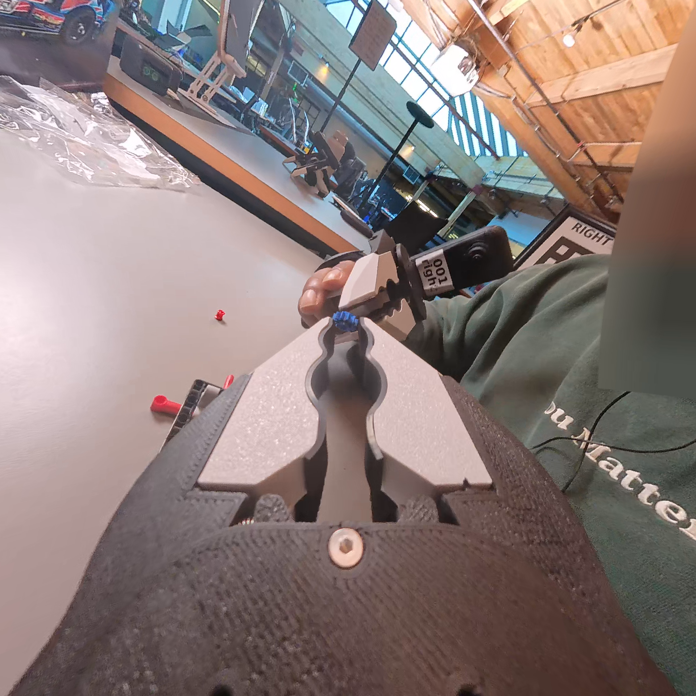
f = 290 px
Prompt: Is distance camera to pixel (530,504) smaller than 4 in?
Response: Yes

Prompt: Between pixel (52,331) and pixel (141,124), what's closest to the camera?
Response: pixel (52,331)

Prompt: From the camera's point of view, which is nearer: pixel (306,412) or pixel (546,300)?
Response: pixel (306,412)

